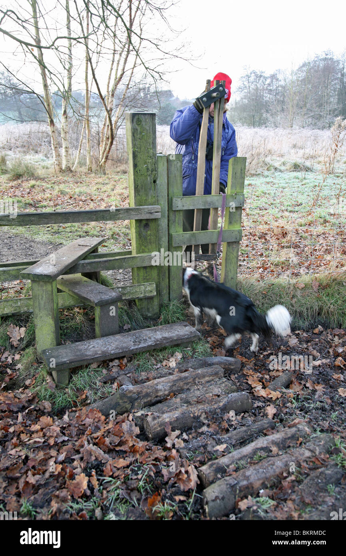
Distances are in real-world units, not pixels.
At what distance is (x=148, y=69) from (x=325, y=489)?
24.7 feet

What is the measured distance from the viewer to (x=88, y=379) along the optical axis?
3426 mm

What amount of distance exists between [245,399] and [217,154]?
312 centimetres

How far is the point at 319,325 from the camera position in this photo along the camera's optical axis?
477 centimetres

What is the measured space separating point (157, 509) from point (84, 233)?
5910mm

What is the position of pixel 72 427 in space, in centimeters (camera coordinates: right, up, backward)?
(-87, -128, -286)

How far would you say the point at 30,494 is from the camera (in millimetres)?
2252

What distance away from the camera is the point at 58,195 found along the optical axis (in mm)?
10570

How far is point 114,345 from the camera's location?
365 cm

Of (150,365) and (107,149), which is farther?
(107,149)

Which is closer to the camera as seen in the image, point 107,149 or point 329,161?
point 329,161

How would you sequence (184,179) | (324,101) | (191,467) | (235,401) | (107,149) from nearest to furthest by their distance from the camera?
(191,467) < (235,401) < (184,179) < (107,149) < (324,101)

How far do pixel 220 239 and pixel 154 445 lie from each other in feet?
9.05

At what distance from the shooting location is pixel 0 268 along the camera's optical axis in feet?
12.8

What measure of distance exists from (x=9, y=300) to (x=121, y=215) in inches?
64.4

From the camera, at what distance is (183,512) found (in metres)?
2.16

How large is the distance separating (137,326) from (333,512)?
2.91 m

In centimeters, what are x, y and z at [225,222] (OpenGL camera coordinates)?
(73, 77, -460)

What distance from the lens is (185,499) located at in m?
2.21

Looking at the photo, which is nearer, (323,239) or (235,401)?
(235,401)

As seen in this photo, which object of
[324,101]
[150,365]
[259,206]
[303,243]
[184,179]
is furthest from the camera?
[324,101]

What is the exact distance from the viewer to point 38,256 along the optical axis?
5.96m

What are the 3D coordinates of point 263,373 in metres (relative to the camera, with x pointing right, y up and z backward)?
(1.05, -1.11, -3.87)
